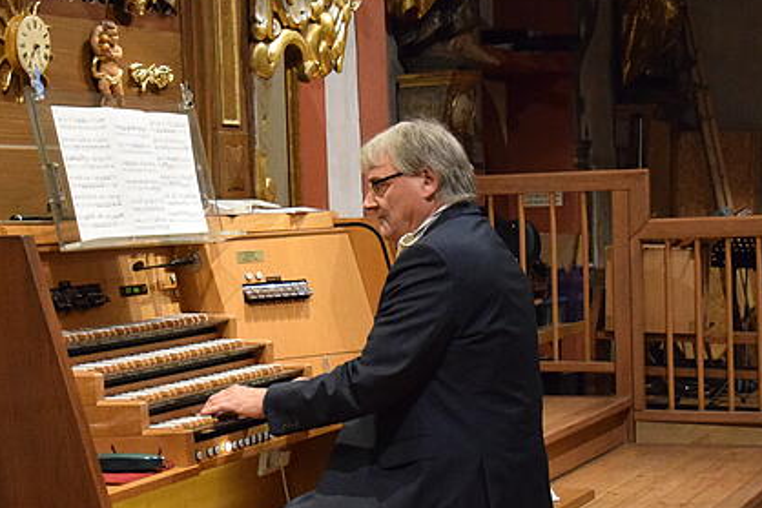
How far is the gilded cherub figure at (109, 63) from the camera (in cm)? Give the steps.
Endpoints: (105, 20), (110, 105)
Physical span ≈ 23.7 cm
Span in pixels = √((110 - 105)² + (105 - 20)²) = 85 px
Focal length ≈ 1630 px
Depth = focal length × physical span / span in pixels = 1630 × 23.7 / 85 = 454.5 cm
